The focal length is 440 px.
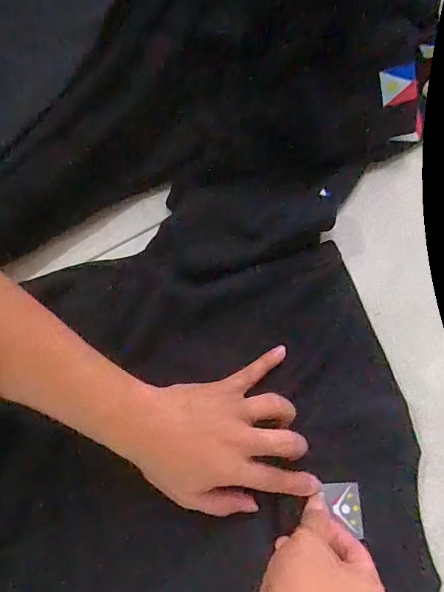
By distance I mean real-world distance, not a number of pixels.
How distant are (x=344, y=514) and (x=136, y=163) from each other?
367mm

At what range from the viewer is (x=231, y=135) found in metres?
0.412

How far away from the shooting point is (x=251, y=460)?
35.7cm

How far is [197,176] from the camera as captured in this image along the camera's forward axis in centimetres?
42.9

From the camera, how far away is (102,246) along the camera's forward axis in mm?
436

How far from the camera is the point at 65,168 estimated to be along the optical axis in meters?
0.395

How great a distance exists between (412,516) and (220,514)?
6.45 inches

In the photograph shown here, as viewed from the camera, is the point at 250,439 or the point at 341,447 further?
the point at 341,447

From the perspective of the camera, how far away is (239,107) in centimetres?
39.6

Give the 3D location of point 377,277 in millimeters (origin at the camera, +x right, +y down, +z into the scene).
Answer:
(149, -18, 419)

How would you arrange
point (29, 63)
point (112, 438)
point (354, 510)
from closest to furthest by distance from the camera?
point (112, 438) < point (354, 510) < point (29, 63)

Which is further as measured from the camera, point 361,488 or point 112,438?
point 361,488

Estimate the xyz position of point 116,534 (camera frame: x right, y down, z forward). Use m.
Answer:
(-0.094, 0.212, 0.389)

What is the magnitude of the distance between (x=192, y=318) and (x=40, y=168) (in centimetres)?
19.2

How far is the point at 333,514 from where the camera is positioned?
375mm

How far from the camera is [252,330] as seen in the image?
0.403 m

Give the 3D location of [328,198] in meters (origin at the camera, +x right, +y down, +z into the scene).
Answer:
(0.100, -0.091, 0.409)

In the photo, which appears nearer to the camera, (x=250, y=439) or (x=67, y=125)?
(x=250, y=439)

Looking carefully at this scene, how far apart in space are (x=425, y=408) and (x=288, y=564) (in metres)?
0.182

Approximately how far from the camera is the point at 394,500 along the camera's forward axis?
0.376 meters

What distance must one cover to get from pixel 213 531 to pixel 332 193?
32.8 cm

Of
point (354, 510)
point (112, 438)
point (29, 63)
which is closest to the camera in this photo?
point (112, 438)

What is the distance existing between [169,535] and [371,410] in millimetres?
214
